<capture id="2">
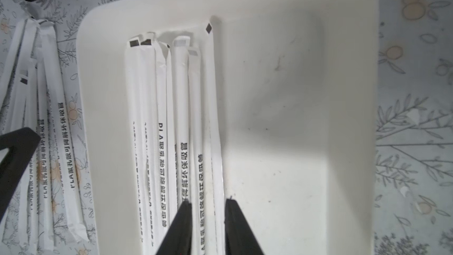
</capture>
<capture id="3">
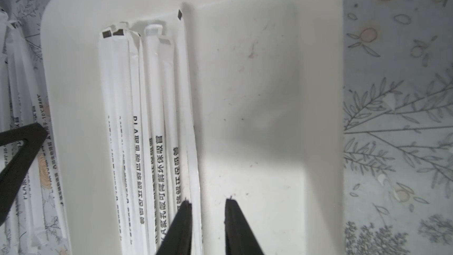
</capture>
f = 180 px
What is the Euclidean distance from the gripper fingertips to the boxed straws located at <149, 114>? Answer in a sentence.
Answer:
Measured at the fingertips, my distance to the boxed straws located at <149, 114> is 0.087 meters.
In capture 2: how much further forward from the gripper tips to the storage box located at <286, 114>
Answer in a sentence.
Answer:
Only counting the approach direction, the storage box located at <286, 114> is forward of the fingertip plane by 0.054 meters.
